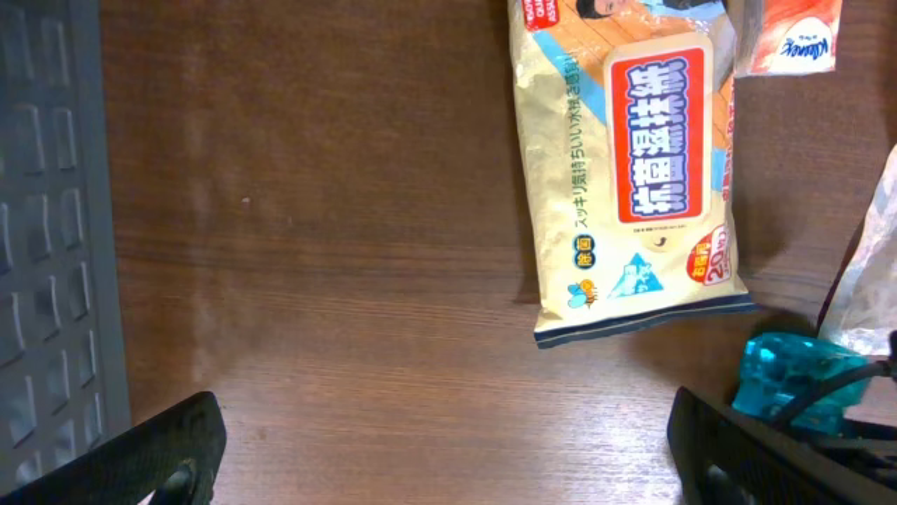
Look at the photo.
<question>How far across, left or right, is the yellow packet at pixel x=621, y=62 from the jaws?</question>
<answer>right: 88 millimetres</answer>
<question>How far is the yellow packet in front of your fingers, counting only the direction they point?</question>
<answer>approximately 179 millimetres</answer>
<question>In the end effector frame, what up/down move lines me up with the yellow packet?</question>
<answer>up: 58 millimetres</answer>
